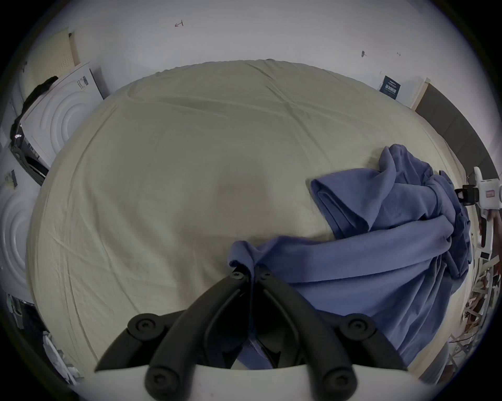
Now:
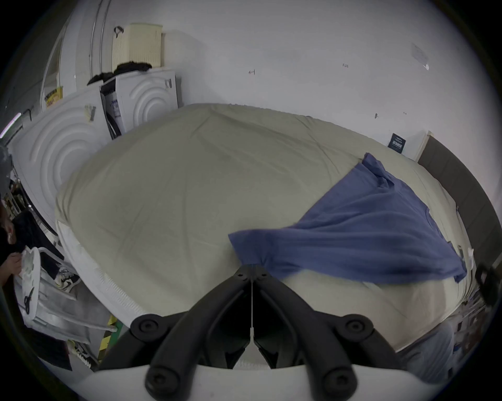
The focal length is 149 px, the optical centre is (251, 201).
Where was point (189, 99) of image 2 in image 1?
[115, 84]
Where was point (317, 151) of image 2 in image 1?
[282, 132]
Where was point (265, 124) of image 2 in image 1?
[183, 91]
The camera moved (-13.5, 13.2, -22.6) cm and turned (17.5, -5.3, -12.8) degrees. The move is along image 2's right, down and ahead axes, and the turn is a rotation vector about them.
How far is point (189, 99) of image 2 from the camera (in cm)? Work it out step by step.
Match in image 1: (115, 84)
Lens distortion: too large to triangulate
Depth ≈ 103.3 cm
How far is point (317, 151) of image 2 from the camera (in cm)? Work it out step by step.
Match in image 1: (282, 132)
Lens distortion: too large to triangulate
Depth ≈ 41.5 cm
